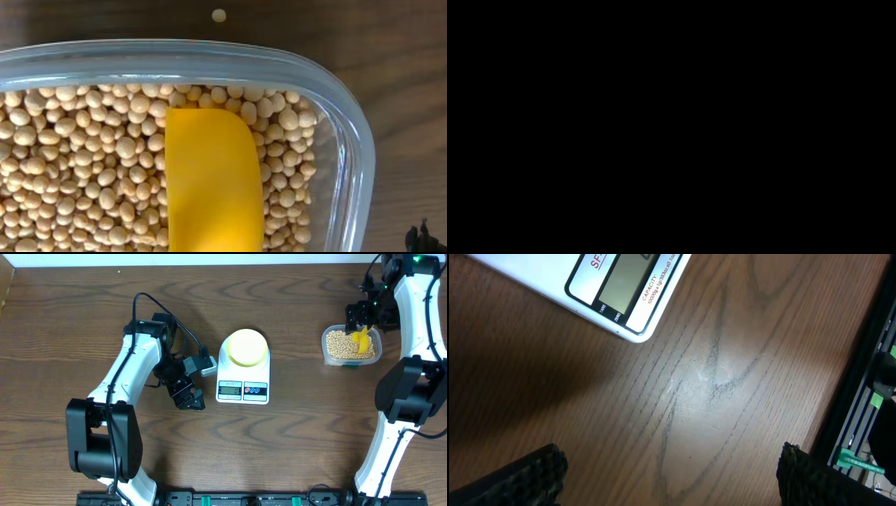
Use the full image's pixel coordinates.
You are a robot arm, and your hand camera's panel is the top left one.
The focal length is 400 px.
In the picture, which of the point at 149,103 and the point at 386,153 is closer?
the point at 149,103

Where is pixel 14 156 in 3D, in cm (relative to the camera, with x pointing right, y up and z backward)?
(-7.6, -1.1, -13.7)

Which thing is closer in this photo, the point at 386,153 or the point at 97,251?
the point at 97,251

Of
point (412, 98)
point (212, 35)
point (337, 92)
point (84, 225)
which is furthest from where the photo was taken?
point (412, 98)

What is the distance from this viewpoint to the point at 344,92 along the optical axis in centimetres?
13.1

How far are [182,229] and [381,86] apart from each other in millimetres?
129

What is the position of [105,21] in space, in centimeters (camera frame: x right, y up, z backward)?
(-5.4, 4.8, -17.9)

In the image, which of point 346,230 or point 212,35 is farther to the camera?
point 212,35

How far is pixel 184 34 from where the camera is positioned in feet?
0.602

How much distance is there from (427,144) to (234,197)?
5.29 inches

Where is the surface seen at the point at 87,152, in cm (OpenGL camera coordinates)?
(-5.1, -1.0, -14.5)

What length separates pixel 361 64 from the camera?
7.76 inches

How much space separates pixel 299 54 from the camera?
192 mm

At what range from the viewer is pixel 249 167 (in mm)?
138

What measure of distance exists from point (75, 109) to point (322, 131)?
0.089 metres

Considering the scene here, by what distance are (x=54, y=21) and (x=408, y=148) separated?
19.0 cm

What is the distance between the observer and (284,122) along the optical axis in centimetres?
14.6

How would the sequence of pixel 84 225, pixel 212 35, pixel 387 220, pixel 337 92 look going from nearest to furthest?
pixel 337 92
pixel 84 225
pixel 212 35
pixel 387 220

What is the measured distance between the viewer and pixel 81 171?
0.481ft

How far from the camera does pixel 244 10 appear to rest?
7.19 inches

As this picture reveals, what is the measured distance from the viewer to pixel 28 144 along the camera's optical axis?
5.35 inches

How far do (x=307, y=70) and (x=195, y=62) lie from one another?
0.115 ft

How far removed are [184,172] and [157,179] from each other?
0.091 feet
